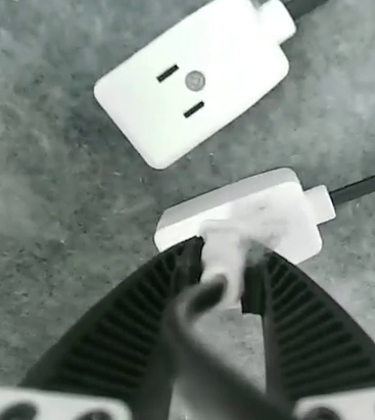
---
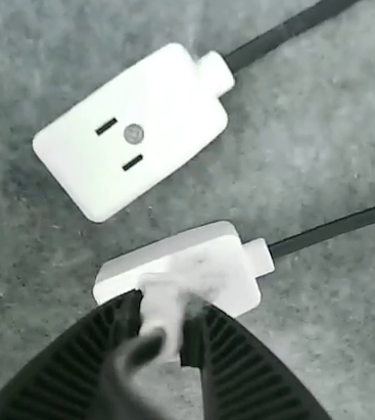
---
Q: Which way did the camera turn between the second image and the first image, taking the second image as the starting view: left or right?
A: Left.
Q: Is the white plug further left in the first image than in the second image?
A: No.
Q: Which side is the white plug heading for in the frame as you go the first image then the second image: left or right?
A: Left.
